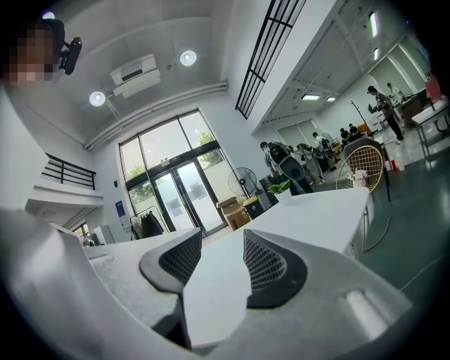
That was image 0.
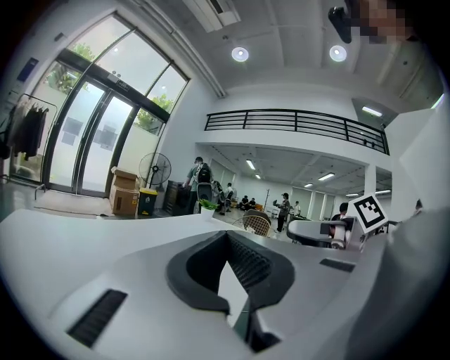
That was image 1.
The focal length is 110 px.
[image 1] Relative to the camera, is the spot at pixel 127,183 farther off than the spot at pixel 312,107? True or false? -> false
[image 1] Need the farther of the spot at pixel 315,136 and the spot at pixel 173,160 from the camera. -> the spot at pixel 173,160
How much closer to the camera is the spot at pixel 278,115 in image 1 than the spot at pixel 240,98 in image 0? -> 0.5 m
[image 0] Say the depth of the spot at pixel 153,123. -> 3.3 m
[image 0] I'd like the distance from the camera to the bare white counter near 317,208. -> 0.4 m
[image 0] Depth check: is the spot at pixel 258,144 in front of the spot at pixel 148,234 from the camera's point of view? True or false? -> false
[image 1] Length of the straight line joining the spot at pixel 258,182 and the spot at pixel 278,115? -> 3.7 m
